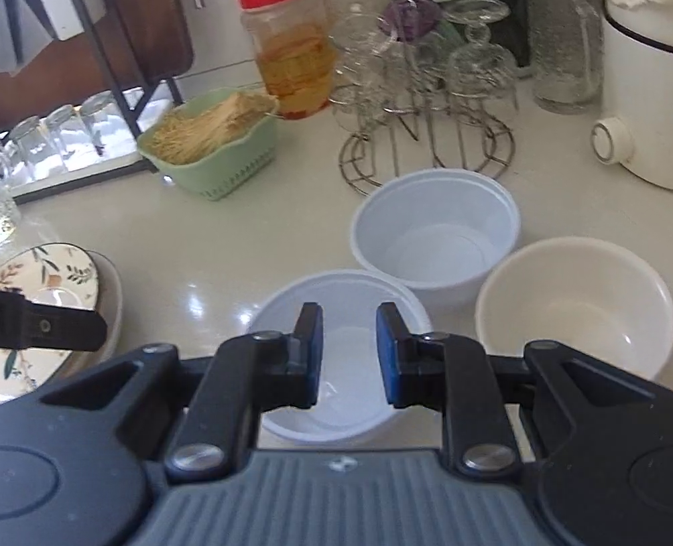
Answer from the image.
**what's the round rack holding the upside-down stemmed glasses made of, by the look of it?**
metal wire

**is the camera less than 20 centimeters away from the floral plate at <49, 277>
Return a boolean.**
False

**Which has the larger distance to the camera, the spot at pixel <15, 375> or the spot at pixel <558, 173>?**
spot at pixel <558, 173>

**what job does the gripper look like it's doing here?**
probably picking up or stacking bowls

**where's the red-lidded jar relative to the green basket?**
The red-lidded jar is next to the green basket, on its right.

